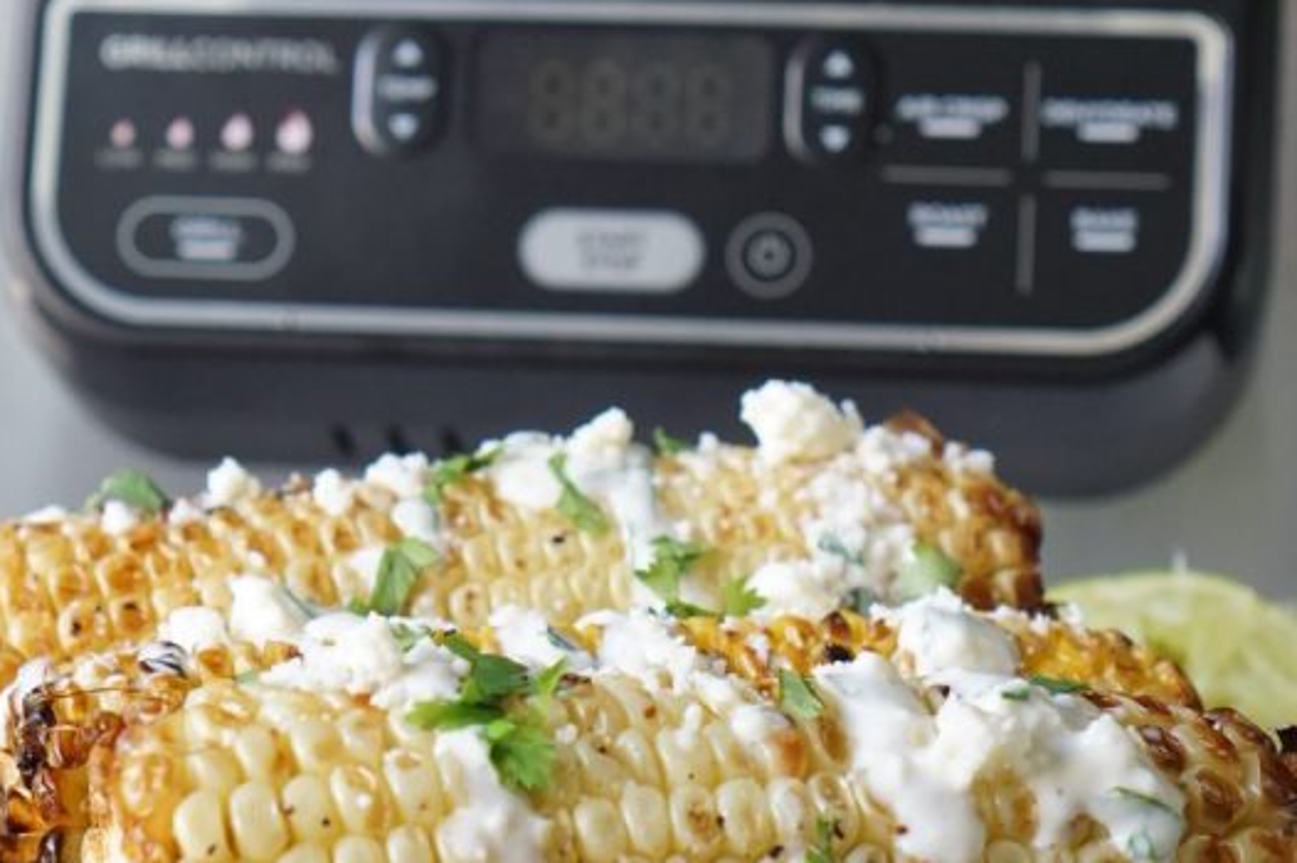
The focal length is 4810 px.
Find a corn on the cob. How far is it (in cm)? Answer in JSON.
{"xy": [469, 546], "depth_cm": 62.2}
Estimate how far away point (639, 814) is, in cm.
51.7
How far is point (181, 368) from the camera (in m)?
0.873
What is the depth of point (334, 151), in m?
0.864
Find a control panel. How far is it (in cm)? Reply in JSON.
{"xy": [634, 163], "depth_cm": 86.1}
